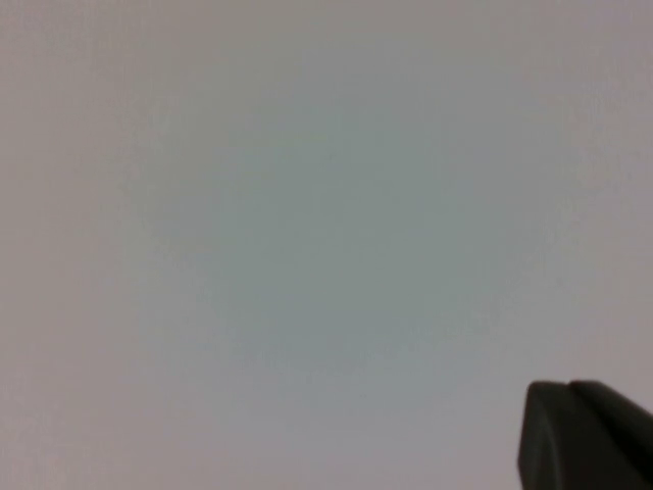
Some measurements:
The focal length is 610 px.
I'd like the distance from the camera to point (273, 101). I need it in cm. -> Approximately 35.4 cm
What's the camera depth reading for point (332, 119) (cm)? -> Approximately 35.5 cm
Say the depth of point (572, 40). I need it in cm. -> Approximately 34.6 cm
